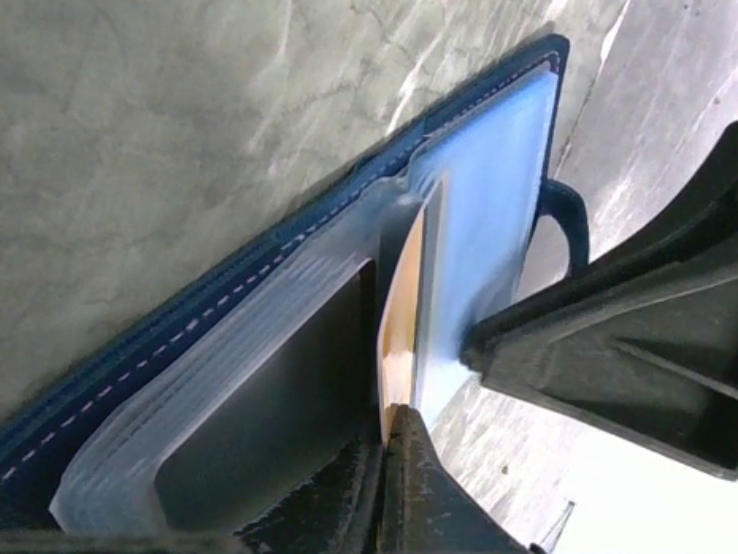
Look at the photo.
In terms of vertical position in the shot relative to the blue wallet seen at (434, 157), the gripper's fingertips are further down.
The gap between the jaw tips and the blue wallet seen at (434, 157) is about 0.06m.
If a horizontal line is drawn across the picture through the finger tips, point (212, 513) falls below it.
